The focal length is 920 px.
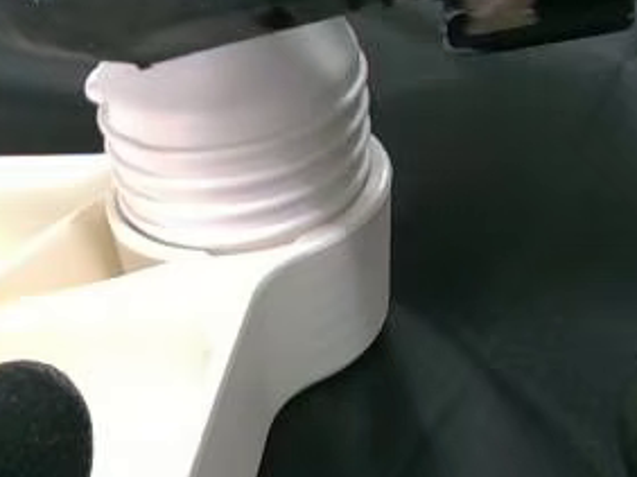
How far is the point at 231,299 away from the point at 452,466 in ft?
0.203

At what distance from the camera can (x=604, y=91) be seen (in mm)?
317

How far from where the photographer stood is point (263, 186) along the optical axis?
191 mm

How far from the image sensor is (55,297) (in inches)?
7.71

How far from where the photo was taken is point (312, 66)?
0.605 ft

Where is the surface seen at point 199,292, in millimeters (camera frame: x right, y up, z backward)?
(-24, -11, -187)

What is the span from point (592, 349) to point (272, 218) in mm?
87

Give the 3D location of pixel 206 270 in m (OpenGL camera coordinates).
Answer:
(-0.023, -0.007, -0.191)

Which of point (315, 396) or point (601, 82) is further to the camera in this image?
point (601, 82)

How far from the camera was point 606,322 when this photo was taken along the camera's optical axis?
0.231 m

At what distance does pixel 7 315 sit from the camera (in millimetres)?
192

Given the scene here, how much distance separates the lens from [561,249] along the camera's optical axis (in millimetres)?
255

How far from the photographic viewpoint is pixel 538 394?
0.215 m

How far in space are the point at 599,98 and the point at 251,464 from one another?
18.9cm

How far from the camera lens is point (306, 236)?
0.197m

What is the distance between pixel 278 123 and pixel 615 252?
11.2 cm

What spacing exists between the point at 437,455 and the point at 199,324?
0.061m

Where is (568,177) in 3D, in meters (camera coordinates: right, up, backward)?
(0.074, 0.018, -0.280)
